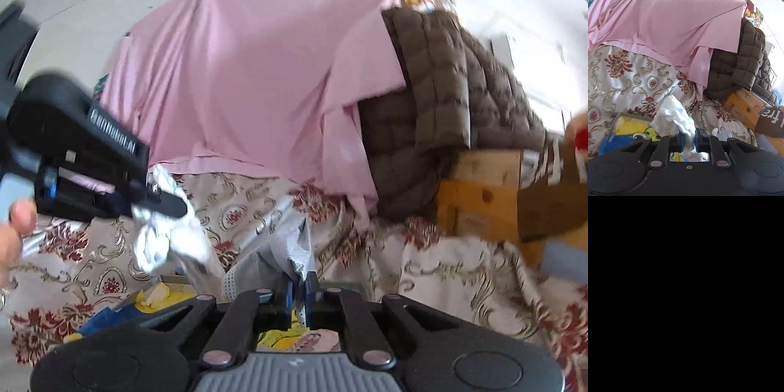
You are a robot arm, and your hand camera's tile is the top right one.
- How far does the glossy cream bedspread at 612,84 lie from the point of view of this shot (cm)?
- The image puts the glossy cream bedspread at 612,84 at a depth of 38.1 cm.
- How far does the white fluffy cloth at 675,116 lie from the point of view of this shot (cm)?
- The image puts the white fluffy cloth at 675,116 at a depth of 12.1 cm.
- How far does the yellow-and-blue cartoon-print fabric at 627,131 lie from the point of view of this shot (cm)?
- The image puts the yellow-and-blue cartoon-print fabric at 627,131 at a depth of 33.5 cm.
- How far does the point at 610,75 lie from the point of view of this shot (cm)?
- The image puts the point at 610,75 at a depth of 39.1 cm.
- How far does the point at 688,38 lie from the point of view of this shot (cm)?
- The image puts the point at 688,38 at a depth of 82.3 cm.
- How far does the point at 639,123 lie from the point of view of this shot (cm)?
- The image puts the point at 639,123 at a depth of 38.0 cm.
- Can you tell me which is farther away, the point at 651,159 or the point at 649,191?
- Of the point at 651,159 and the point at 649,191, the one farther from the camera is the point at 651,159.
